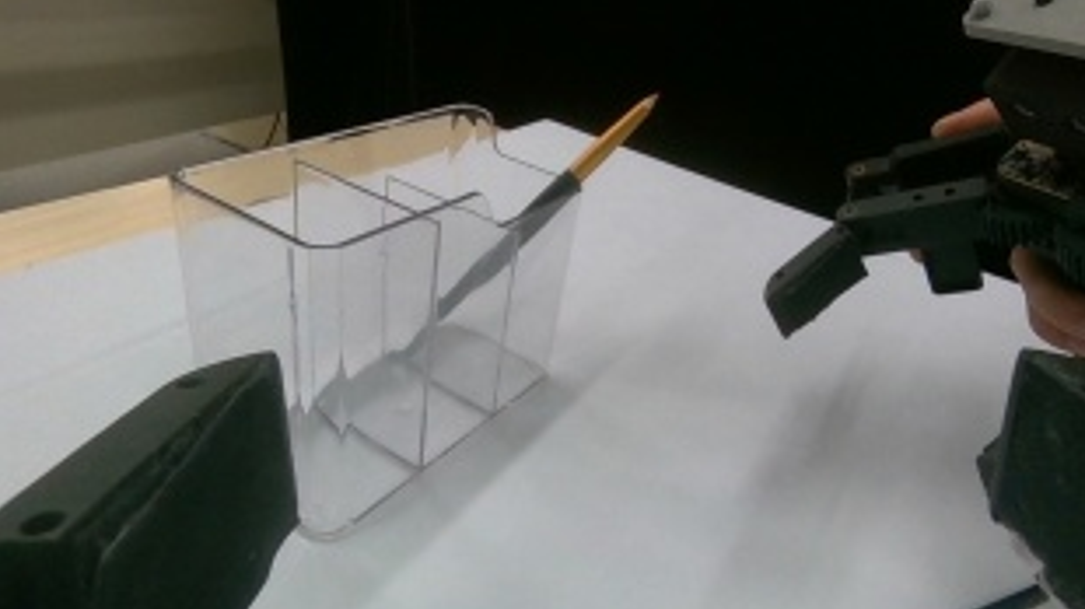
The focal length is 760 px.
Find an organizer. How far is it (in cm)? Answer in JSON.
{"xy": [369, 264], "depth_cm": 19.3}
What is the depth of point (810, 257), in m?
0.271
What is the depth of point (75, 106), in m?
1.378
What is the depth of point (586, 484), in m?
0.273
